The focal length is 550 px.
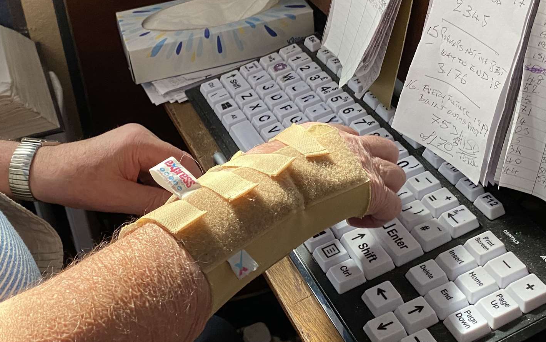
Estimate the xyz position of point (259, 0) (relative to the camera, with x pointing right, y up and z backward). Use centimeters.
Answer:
(-2, 29, -93)

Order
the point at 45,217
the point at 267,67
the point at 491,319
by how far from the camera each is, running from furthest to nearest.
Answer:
1. the point at 45,217
2. the point at 267,67
3. the point at 491,319

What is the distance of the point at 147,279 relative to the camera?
16.2 inches

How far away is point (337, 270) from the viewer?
0.52m

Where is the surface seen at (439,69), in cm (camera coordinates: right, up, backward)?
(17, 11, -58)

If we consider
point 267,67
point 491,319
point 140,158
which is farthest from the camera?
point 267,67

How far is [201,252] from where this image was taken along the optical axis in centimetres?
44

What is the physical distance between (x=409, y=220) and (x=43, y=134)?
634 millimetres

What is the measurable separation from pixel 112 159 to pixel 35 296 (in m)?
0.28

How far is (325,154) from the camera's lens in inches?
20.4

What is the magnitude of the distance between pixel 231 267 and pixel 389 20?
372mm

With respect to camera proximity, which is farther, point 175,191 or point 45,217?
point 45,217

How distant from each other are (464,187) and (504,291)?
128 millimetres

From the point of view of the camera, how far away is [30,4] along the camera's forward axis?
105cm

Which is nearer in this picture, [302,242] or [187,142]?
[302,242]

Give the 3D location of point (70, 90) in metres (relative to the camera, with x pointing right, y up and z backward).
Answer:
(-0.43, 0.17, -1.17)

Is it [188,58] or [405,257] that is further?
[188,58]

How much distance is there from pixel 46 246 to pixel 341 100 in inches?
16.4

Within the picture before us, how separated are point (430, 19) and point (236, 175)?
266mm

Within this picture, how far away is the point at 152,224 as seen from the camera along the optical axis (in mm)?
449

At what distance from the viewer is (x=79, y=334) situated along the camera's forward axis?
1.25 feet

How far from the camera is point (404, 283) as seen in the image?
0.51 meters

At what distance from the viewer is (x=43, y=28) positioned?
109cm
